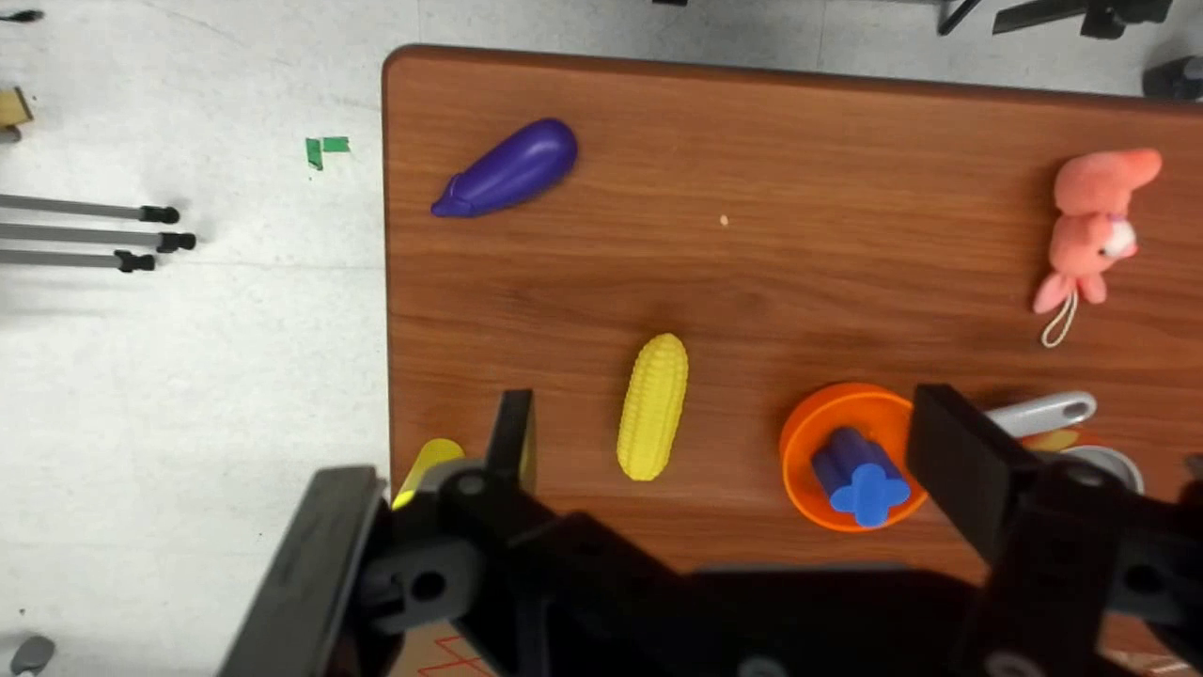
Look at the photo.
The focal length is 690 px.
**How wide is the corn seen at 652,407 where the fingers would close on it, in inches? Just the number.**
1.3

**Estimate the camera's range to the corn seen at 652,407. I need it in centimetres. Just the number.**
39.0

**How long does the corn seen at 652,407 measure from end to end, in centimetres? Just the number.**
8.9

